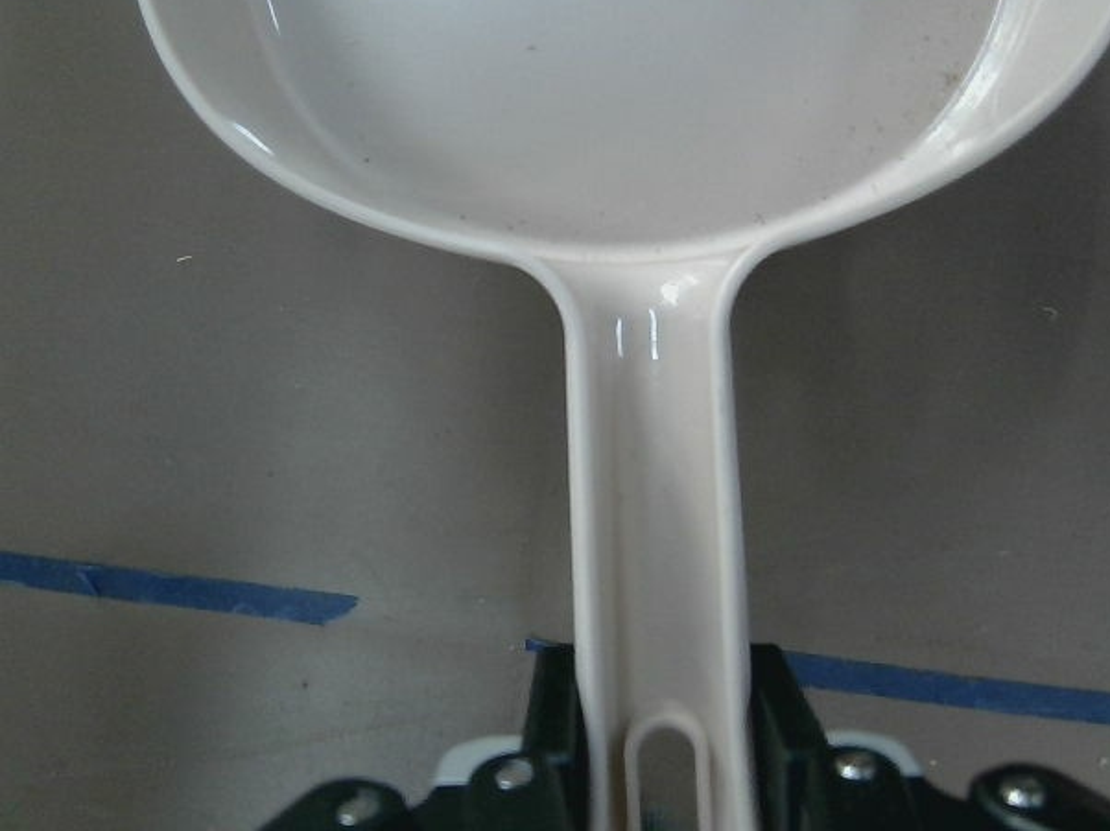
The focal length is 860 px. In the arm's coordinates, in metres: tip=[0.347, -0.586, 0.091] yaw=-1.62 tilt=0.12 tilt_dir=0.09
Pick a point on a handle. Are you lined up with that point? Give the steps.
Handle: at (661, 642)
Spot straight below the gripper: (656, 697)
Error right in the image ≈ 0.000 m
Error up in the image ≈ 0.013 m
Image right, in the arm's axes = (cos(yaw), sin(yaw)) = (cos(-1.62), sin(-1.62)) = (-0.049, -0.999)
Image up, in the arm's axes = (-sin(yaw), cos(yaw)) = (0.999, -0.049)
Move = error right · image right + error up · image up = 0.000 · (-0.049, -0.999) + 0.013 · (0.999, -0.049) = (0.013, -0.001) m
Goal = tip + move = (0.347, -0.586) + (0.013, -0.001) = (0.360, -0.587) m
Length of the move = √(0.013² + (-0.001)²) = 0.013 m
Lined up (within 0.02 m)? 0.013 < 0.02, so yes
